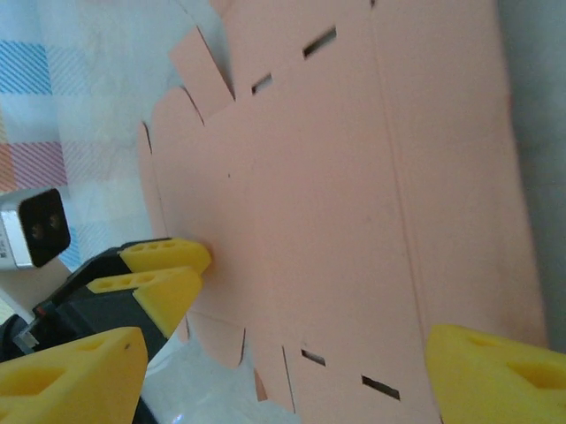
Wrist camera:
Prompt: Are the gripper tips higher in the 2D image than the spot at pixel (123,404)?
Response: Yes.

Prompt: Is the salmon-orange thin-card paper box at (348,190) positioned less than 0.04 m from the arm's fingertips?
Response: No

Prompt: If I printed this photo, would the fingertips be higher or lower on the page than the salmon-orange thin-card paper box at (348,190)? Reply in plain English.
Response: In the photo, the fingertips appear lower than the salmon-orange thin-card paper box at (348,190).

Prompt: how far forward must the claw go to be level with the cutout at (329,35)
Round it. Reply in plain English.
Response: Along the tool axis, the cutout at (329,35) sits beyond the tool tip by 0.09 m.

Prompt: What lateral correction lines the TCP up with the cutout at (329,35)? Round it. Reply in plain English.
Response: The left/right displacement of the cutout at (329,35) relative to the tool tip is 0.02 m right.

